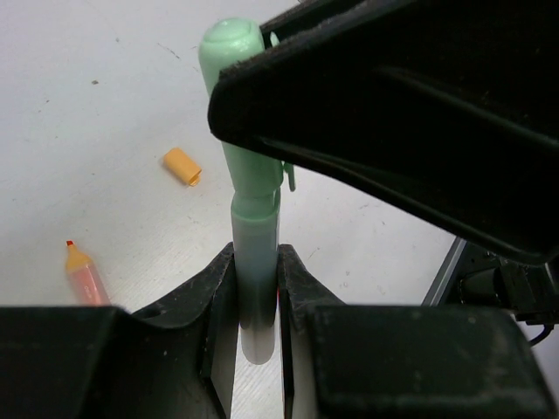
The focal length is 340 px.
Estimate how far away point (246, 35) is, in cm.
7.3
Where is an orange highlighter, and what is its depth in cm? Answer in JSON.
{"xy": [82, 272], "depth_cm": 30.9}
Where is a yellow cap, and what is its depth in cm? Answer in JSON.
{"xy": [179, 163], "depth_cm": 37.9}
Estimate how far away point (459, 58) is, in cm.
6.1
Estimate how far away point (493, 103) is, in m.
0.064
